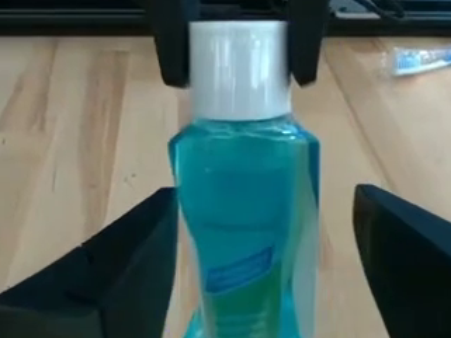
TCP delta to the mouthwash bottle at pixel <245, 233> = left by 0.8 cm, down by 0.1 cm, back by 0.8 cm
